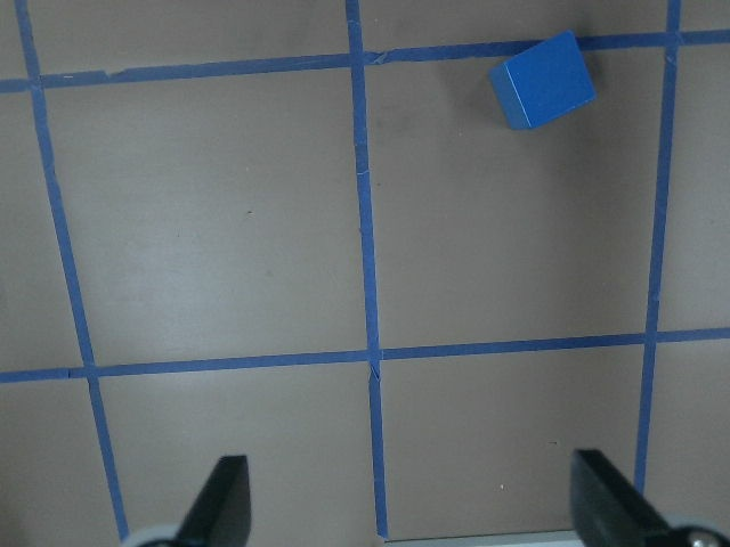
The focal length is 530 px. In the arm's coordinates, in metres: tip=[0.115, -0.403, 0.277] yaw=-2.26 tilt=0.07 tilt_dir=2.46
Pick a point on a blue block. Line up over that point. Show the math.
Blue block: pixel (541, 84)
Spot straight below the gripper: (382, 281)
Offset right in the image ~ 0.108 m
Offset up in the image ~ 0.144 m
Image right, in the arm's axes = (cos(yaw), sin(yaw)) = (cos(-2.26), sin(-2.26)) = (-0.636, -0.772)
Image up, in the arm's axes = (-sin(yaw), cos(yaw)) = (0.772, -0.636)
Move = offset right * image right + offset up * image up = 0.108 * (-0.636, -0.772) + 0.144 * (0.772, -0.636) = (0.042, -0.175) m
New position = tip + move = (0.115, -0.403) + (0.042, -0.175) = (0.157, -0.578) m
Distance to move = sqrt(0.042**2 + (-0.175)**2) = 0.180 m
Lined up before the move (within 0.02 m)? 0.180 >= 0.02, so no
